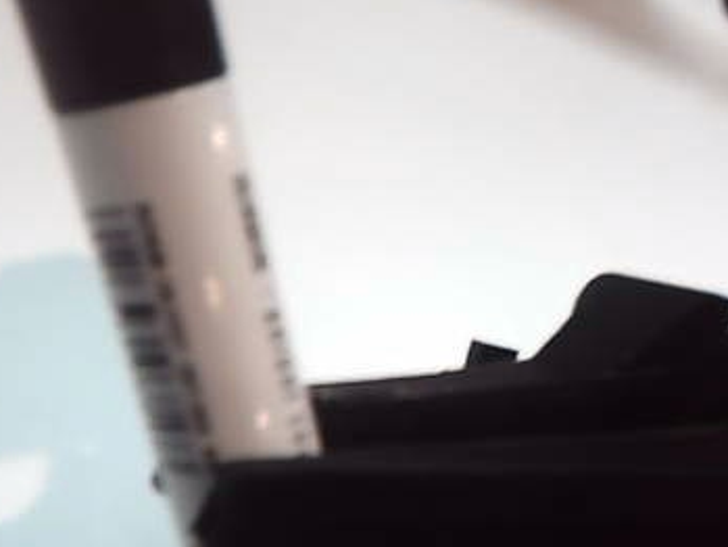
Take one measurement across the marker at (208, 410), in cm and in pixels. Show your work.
Real size ≈ 1.3 cm
Opposite edges: (150, 428), (300, 382)
Apparent size = √((300 − 150)² + (428 − 382)²) = 157 px
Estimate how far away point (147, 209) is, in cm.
6.8
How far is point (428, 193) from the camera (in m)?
0.388
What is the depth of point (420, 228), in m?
0.372
